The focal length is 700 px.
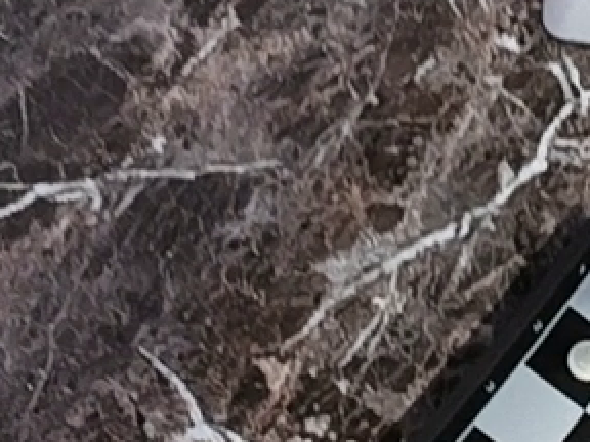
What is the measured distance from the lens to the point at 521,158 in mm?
315

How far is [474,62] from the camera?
33.7 centimetres

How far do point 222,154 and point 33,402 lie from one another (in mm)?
147

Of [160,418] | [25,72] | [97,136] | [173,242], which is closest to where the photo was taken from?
[160,418]

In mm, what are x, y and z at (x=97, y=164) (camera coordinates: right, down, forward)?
(-99, -27, 344)

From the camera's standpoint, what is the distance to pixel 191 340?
0.306 m

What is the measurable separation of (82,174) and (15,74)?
0.083 m

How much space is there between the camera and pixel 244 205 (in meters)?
0.325

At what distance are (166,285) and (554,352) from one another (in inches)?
6.70

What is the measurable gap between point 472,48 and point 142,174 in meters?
0.176

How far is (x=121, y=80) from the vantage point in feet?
1.181

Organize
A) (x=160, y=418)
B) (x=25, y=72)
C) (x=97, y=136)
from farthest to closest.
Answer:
(x=25, y=72) → (x=97, y=136) → (x=160, y=418)

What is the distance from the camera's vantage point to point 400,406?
28.3cm

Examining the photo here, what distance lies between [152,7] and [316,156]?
0.441 feet

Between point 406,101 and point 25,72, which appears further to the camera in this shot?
point 25,72

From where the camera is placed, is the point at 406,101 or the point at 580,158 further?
the point at 406,101

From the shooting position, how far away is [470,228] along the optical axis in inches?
12.07

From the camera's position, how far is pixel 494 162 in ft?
1.037

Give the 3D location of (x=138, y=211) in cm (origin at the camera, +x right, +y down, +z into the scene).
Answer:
(-7.5, -0.4, 33.1)

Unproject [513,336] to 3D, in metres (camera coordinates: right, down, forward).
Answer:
(0.086, 0.047, 0.271)

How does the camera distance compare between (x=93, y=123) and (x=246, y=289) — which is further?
(x=93, y=123)

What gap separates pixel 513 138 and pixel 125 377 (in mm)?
209

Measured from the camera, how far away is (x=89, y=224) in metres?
0.333
